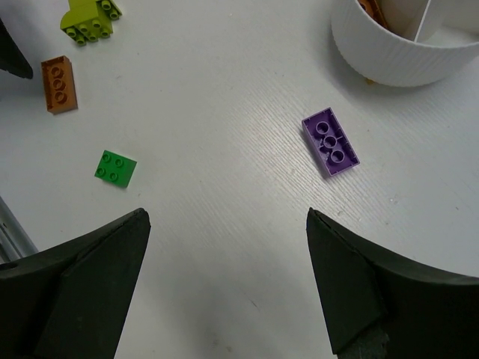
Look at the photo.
Query: Tell me: left or right, which way does the green lego near x=115, y=168 have to move in this photo to be in line with the gripper?
a) right b) left
Result: a) right
Query: If the purple brick near x=331, y=147 were picked up and set down at the green lego near x=115, y=168, which way would it have moved across the image: left or right?
a) left b) right
Result: a) left
Query: Right or left? Which way must the orange brick near x=58, y=84 be moved for it to appear horizontally centred in the photo?
a) left b) right
Result: b) right
Query: In the direction the gripper is pointing, would moving 30 cm take the fingertips beyond the purple brick near x=331, y=147?
a) No b) Yes
Result: b) Yes
Query: To land on the purple brick near x=331, y=147, should the orange brick near x=58, y=84 move up or down on screen?
a) up b) down
Result: b) down
